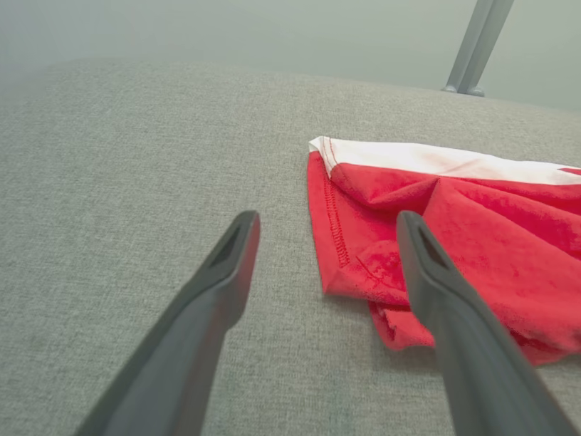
<question>Need depth of pixel (149,185) from the camera.</question>
<answer>22.1 cm.</answer>
<question>Find the distance between pixel (288,421) and the camera.</question>
<answer>Approximately 14.0 cm.</answer>
<question>does pixel (391,424) sit further than 31 cm away from the lens</question>
<answer>No</answer>
